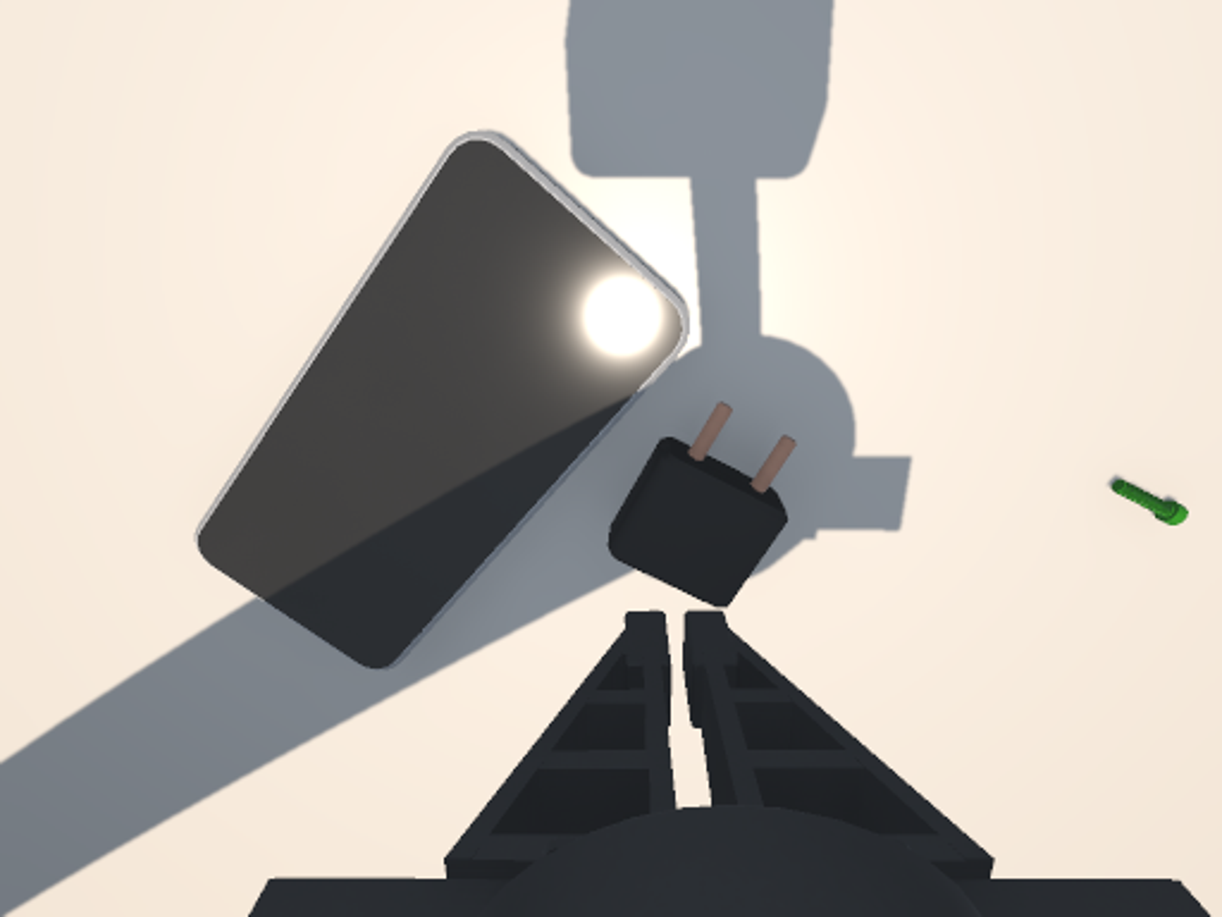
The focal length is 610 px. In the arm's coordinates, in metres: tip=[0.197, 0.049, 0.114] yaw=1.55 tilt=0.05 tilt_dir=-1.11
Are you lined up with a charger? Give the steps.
Charger: at (700, 517)
Spot straight below the gripper: (669, 567)
Gap right in the image ≈ 0.008 m
Gap up in the image ≈ 0.015 m
Image right, in the arm's axes = (cos(yaw), sin(yaw)) = (cos(1.55), sin(1.55)) = (0.021, 1.000)
Image up, in the arm's axes = (-sin(yaw), cos(yaw)) = (-1.000, 0.021)
Move = gap right × image right + gap up × image up = 0.008 × (0.021, 1.000) + 0.015 × (-1.000, 0.021) = (-0.015, 0.008) m
Target = tip + move = (0.197, 0.049) + (-0.015, 0.008) = (0.182, 0.057) m
Distance to move = √((-0.015)² + 0.008²) = 0.017 m
Lined up (within 0.02 m)? 0.017 < 0.02, so yes
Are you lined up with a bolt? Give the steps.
Bolt: at (1151, 502)
Spot straight below the gripper: (669, 567)
Gap right in the image ≈ 0.128 m
Gap up in the image ≈ 0.013 m
Image right, in the arm's axes = (cos(yaw), sin(yaw)) = (cos(1.55), sin(1.55)) = (0.021, 1.000)
Image up, in the arm's axes = (-sin(yaw), cos(yaw)) = (-1.000, 0.021)
Move = gap right × image right + gap up × image up = 0.128 × (0.021, 1.000) + 0.013 × (-1.000, 0.021) = (-0.010, 0.128) m
Target = tip + move = (0.197, 0.049) + (-0.010, 0.128) = (0.187, 0.177) m
Distance to move = √((-0.010)² + 0.128²) = 0.128 m
Lined up (within 0.02 m)? 0.128 ≥ 0.02, so no
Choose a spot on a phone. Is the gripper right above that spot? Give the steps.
Phone: at (442, 404)
Spot straight below the gripper: (669, 567)
Gap right in the image ≈ -0.060 m
Gap up in the image ≈ 0.043 m
Image right, in the arm's axes = (cos(yaw), sin(yaw)) = (cos(1.55), sin(1.55)) = (0.021, 1.000)
Image up, in the arm's axes = (-sin(yaw), cos(yaw)) = (-1.000, 0.021)
Move = gap right × image right + gap up × image up = -0.060 × (0.021, 1.000) + 0.043 × (-1.000, 0.021) = (-0.044, -0.059) m
Target = tip + move = (0.197, 0.049) + (-0.044, -0.059) = (0.153, -0.010) m
Distance to move = √((-0.044)² + (-0.059)²) = 0.074 m
Lined up (within 0.02 m)? 0.074 ≥ 0.02, so no
